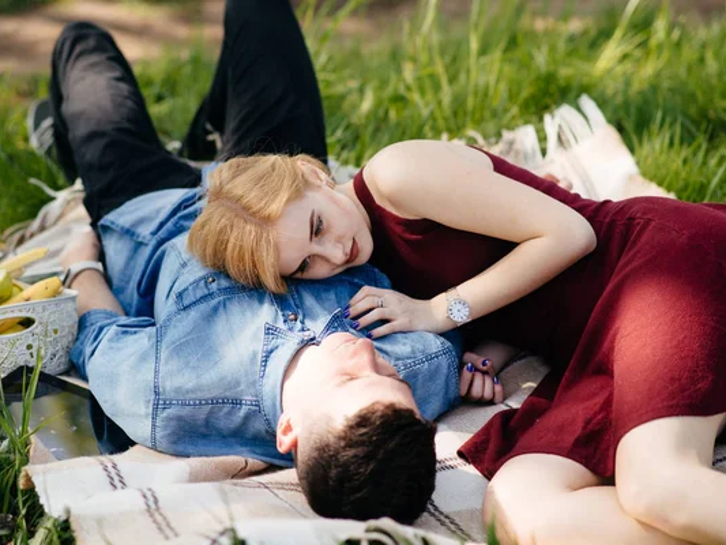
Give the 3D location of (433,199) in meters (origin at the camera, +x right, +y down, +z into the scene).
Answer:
(0.19, -0.19, 2.38)

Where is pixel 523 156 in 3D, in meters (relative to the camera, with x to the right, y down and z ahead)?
(0.64, -0.47, 3.63)

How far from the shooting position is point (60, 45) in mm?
3644

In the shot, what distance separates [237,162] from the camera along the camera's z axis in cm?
254

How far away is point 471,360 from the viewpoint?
258 centimetres

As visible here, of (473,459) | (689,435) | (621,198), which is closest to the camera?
(689,435)

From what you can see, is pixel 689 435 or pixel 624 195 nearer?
pixel 689 435

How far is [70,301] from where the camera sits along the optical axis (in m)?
2.66

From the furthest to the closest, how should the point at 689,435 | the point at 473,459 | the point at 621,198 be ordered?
the point at 621,198 > the point at 473,459 > the point at 689,435

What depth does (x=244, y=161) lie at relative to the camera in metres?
2.53

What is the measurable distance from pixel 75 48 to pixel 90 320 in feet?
4.55

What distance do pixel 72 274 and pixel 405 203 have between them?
1.21 m

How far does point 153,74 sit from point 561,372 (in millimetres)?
3102

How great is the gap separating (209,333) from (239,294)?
138 mm

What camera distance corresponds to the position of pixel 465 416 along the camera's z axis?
2.47 metres

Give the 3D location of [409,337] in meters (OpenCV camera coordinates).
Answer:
(0.12, 0.17, 2.41)

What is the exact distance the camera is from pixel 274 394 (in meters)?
2.25

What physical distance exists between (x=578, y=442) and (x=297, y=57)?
189cm

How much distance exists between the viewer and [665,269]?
2182 mm

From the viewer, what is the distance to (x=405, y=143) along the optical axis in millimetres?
2462

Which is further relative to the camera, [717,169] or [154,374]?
[717,169]

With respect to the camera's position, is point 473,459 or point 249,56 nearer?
point 473,459

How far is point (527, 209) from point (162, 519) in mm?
1179
